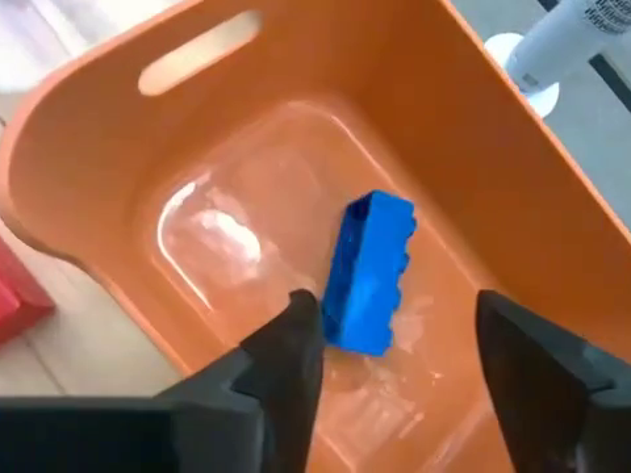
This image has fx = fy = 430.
Q: In this image, would the blue block located at column 371, row 268 be right or left of the orange bin located at column 548, row 171?
A: Left
Q: Say whether the blue block located at column 371, row 268 appears up or down from the orange bin located at column 548, row 171 in the image.
A: Down
